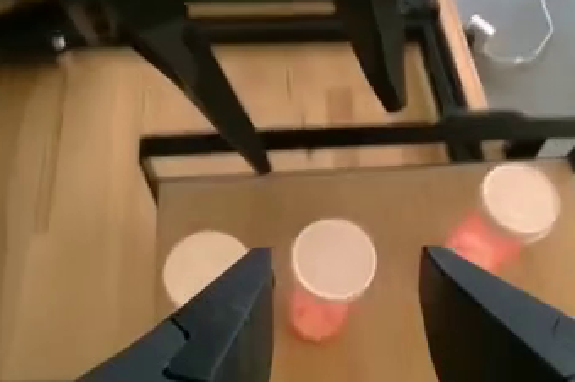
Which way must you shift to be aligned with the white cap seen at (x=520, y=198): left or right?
My answer: right.
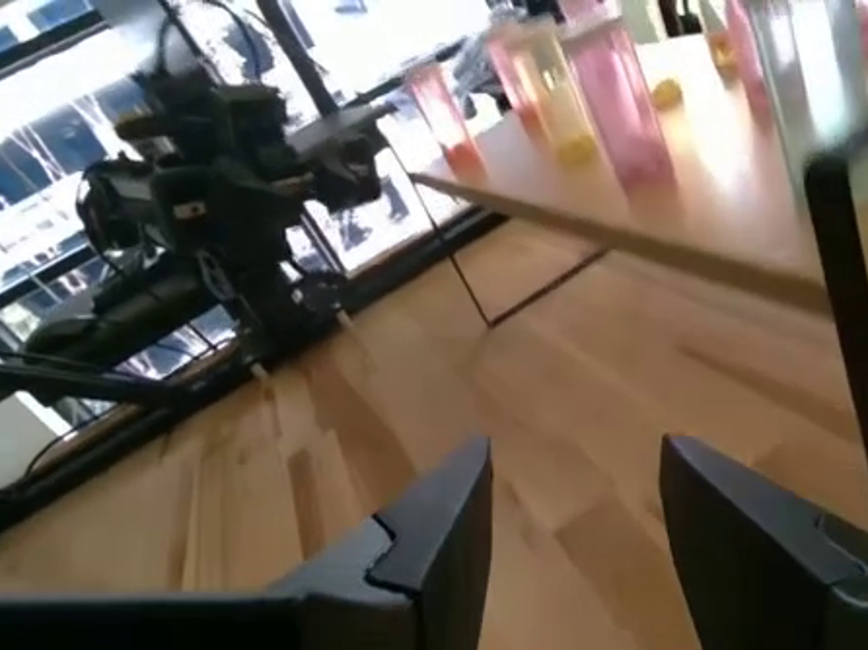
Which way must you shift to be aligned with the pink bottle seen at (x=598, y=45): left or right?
My answer: right.
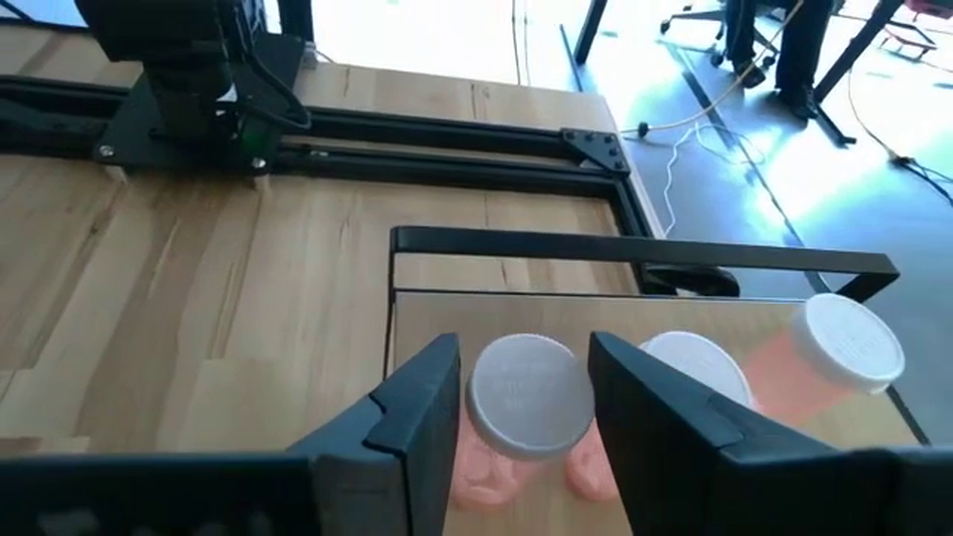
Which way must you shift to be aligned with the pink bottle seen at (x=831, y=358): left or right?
My answer: right.
